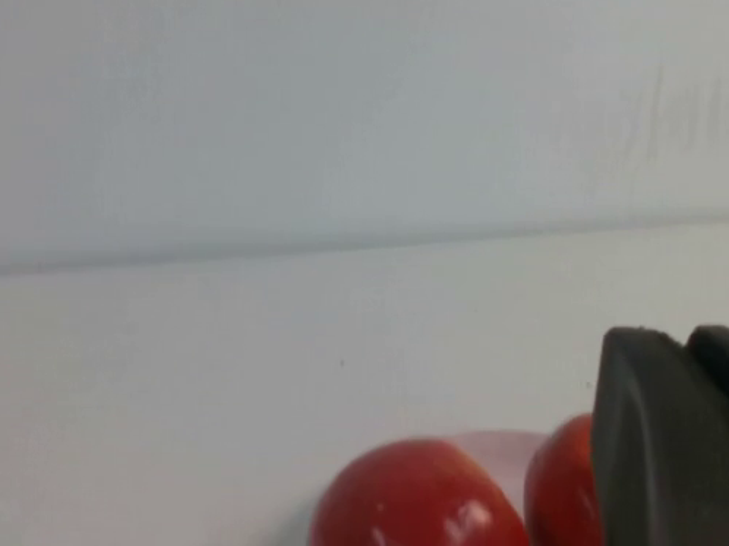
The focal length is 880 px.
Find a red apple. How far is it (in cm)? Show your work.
Position in the image: (412, 494)
Edges: (325, 492), (502, 492)
Span in the image = 502 − 325 = 177 px
True span ≈ 6.6 cm
Distance = focal length × true span ÷ span in the image = 880 × 6.6 ÷ 177 = 32.8 cm
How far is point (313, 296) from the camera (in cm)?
70.3
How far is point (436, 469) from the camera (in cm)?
32.5
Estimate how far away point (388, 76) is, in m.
0.751
